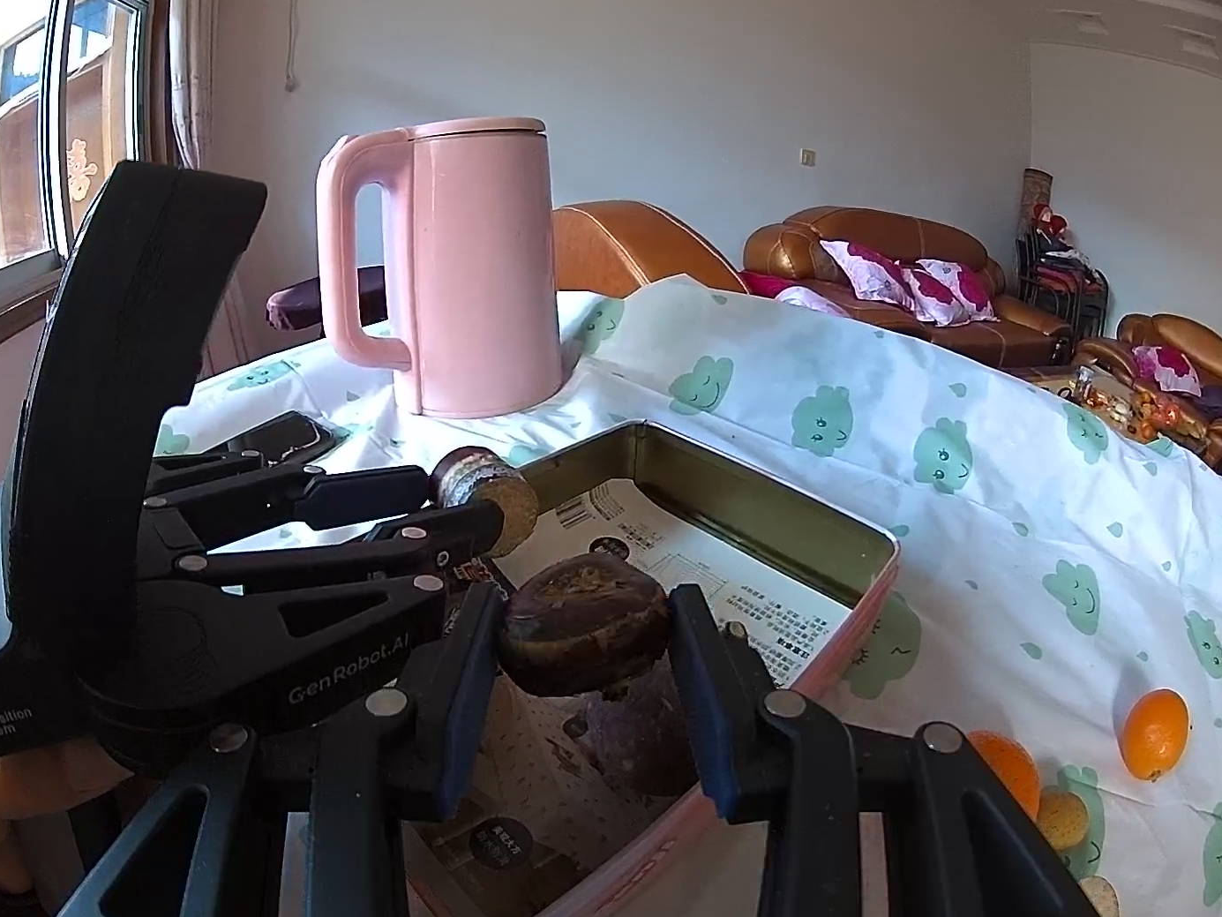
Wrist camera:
If the image is read out row by row starting from the top, is the dark brown fruit @ column 585, row 626 reached before the pink kettle? Format: JSON
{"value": "no"}

If you ran a tape measure from the lens to each object, which of the pink kettle or the dark brown fruit @ column 585, row 626 would give the larger reading? Format: JSON
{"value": "the pink kettle"}

